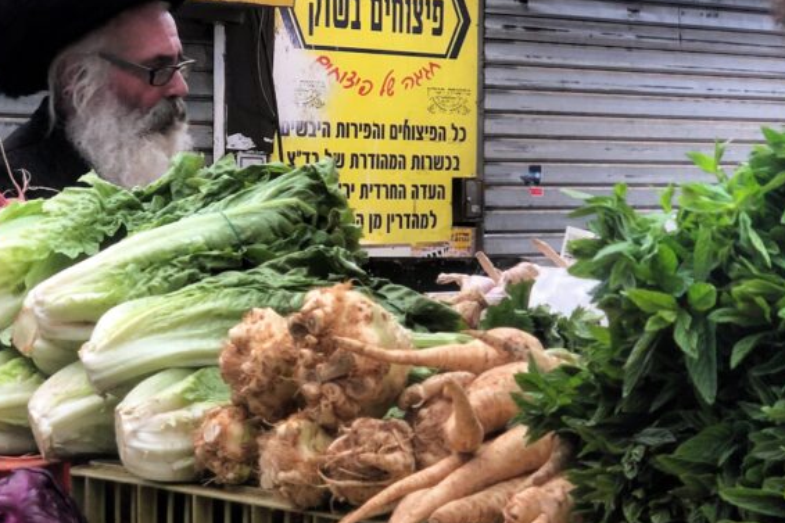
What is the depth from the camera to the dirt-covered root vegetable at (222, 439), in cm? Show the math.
Opposite edges: (229, 403), (229, 486)
True span across the view ≈ 17.6 cm
Span in the image = 486 − 403 = 83 px
Focal length ≈ 1620 px
Depth = focal length × true span / span in the image = 1620 × 17.6 / 83 = 343.5 cm
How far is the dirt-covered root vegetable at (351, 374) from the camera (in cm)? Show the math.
Opposite edges: (335, 284), (335, 432)
True span across the view ≈ 30.1 cm
Span in the image = 432 − 284 = 148 px
Depth = focal length × true span / span in the image = 1620 × 30.1 / 148 = 329.5 cm
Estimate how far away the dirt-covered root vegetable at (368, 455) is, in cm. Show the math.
Opposite edges: (325, 483), (412, 430)
True span across the view ≈ 20.2 cm
Span in the image = √((412 − 325)² + (483 − 430)²) = 102 px
Depth = focal length × true span / span in the image = 1620 × 20.2 / 102 = 320.8 cm
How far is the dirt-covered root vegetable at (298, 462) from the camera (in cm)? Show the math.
Opposite edges: (297, 414), (296, 510)
True span across the view ≈ 19.1 cm
Span in the image = √((297 − 296)² + (510 − 414)²) = 96 px
Depth = focal length × true span / span in the image = 1620 × 19.1 / 96 = 322.3 cm
